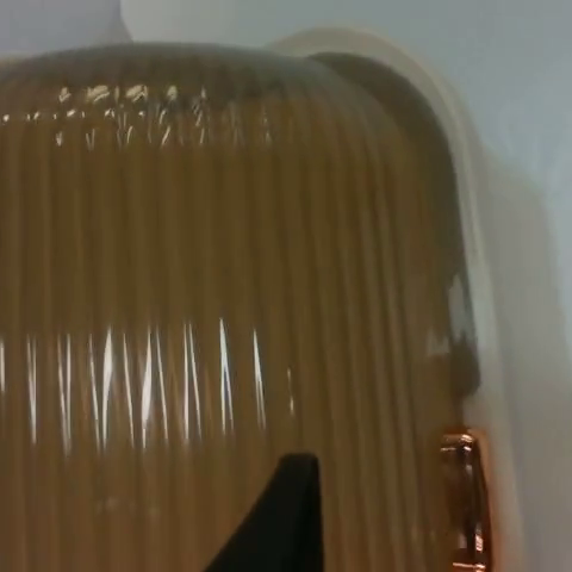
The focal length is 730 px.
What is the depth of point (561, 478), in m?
0.332
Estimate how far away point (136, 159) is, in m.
0.223
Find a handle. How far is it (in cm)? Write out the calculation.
Position in the image: (465, 452)
Edges: (448, 503), (488, 499)
Apparent span = sqrt((488 - 448)^2 + (503 - 499)^2) = 40 px
Physical span ≈ 1.2 cm
Depth = focal length * physical span / apparent span = 730 * 1.2 / 40 = 21.9 cm
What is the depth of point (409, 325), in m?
0.233
